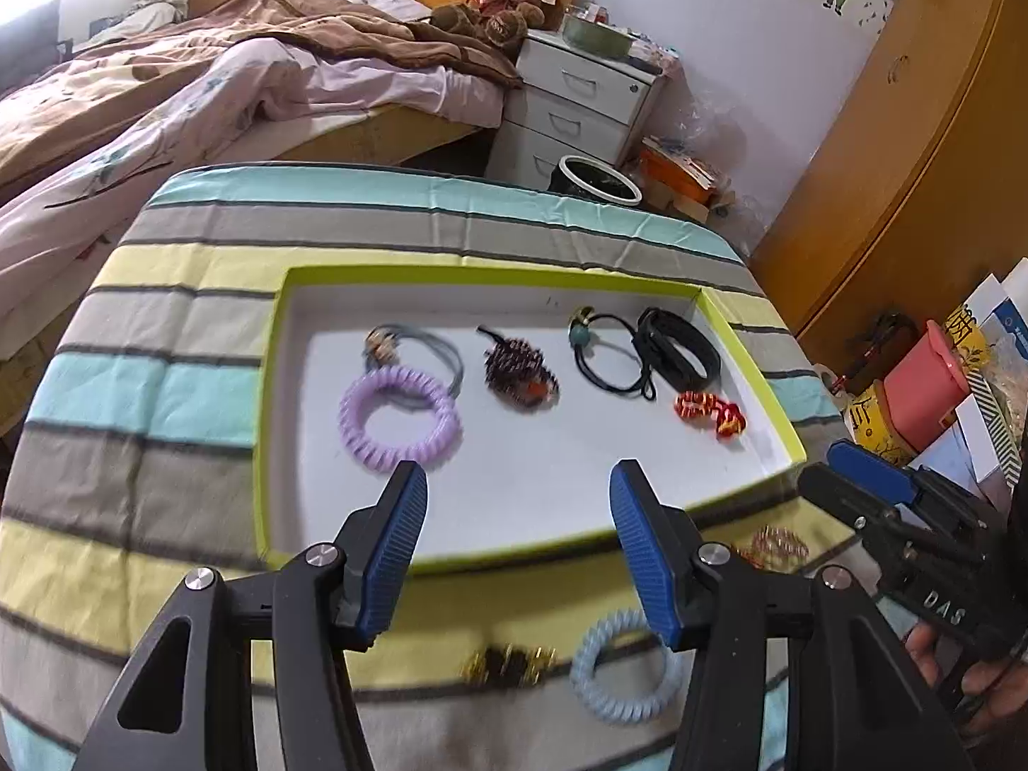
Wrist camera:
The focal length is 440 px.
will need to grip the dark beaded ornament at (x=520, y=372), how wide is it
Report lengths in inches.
1.2 in

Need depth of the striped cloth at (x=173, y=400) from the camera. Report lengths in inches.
6.4 in

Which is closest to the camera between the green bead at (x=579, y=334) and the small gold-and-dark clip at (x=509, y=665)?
the small gold-and-dark clip

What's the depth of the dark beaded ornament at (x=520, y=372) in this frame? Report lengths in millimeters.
218 mm

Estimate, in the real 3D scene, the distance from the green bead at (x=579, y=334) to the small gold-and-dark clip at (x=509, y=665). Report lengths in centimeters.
18.6 cm

